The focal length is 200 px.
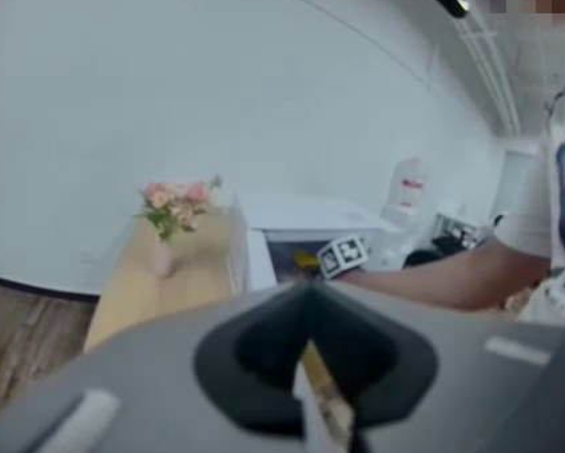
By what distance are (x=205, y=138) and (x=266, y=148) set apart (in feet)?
1.17

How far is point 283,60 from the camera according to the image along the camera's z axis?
3.066 feet

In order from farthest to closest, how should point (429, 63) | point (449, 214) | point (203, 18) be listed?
point (449, 214) → point (429, 63) → point (203, 18)

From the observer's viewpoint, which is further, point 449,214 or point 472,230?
point 449,214

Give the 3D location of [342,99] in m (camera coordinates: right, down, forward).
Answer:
(0.417, -0.888, 1.188)

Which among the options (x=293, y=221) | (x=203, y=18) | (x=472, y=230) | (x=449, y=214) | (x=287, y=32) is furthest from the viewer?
(x=449, y=214)

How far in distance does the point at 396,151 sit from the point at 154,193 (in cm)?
191.3

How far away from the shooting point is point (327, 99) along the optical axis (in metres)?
1.15

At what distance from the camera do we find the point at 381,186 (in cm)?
169.7

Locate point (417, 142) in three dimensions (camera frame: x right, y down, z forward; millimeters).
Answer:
(1429, -846, 1713)

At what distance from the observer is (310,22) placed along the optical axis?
34.11 inches

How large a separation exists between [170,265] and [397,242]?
650 mm

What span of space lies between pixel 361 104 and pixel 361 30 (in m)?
0.63

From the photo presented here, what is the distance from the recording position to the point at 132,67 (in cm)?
67.1

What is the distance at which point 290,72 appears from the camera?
0.98m

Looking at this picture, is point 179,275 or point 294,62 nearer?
point 179,275

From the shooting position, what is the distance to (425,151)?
182.6 centimetres

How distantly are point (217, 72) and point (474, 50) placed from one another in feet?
8.96

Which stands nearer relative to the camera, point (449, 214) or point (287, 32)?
point (287, 32)

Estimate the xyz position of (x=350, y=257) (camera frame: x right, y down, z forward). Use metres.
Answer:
(0.142, 0.068, 0.416)

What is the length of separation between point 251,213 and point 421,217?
8.473 feet

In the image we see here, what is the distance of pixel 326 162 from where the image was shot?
4.400ft

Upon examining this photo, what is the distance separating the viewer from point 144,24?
1.925 feet
